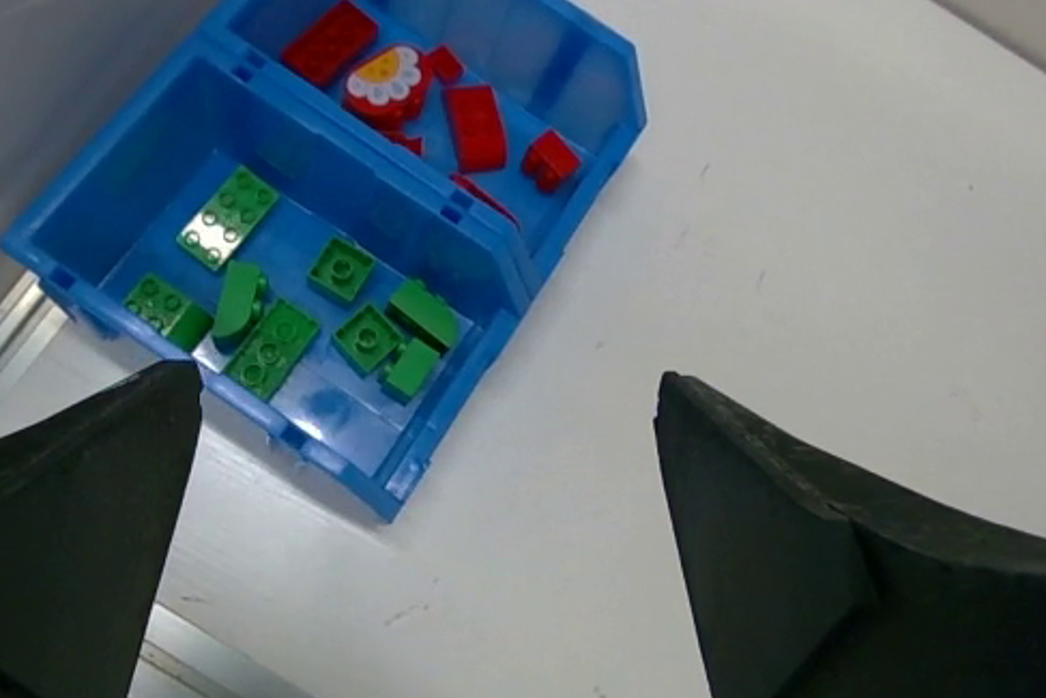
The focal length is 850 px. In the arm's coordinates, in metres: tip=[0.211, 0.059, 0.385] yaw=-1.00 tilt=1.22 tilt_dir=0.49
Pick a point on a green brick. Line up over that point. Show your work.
Green brick: at (245, 198)
Spot straight below the gripper: (319, 518)
Offset right in the image ≈ -0.057 m
Offset up in the image ≈ 0.190 m
Image right, in the arm's axes = (cos(yaw), sin(yaw)) = (cos(-1.00), sin(-1.00)) = (0.540, -0.841)
Image up, in the arm's axes = (-sin(yaw), cos(yaw)) = (0.841, 0.540)
Move = offset right × image right + offset up × image up = -0.057 × (0.540, -0.841) + 0.190 × (0.841, 0.540) = (0.129, 0.151) m
Goal = tip + move = (0.211, 0.059) + (0.129, 0.151) = (0.340, 0.210) m
Distance to move = √(0.129² + 0.151²) = 0.199 m
Lined up before the move (within 0.02 m)? 0.199 ≥ 0.02, so no
